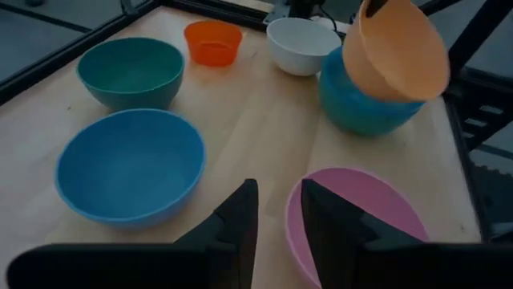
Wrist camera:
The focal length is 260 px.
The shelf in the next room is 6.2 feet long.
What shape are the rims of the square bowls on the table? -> Round
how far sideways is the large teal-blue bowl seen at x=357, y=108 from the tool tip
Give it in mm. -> Right: 138 millimetres.
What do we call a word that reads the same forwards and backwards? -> A palindrome
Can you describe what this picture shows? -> Several colorful round bowls are spread over a light wooden tabletop, with dark gripper fingers at the bottom of the view.
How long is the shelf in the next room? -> 6.2 feet
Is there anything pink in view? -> Yes, there is
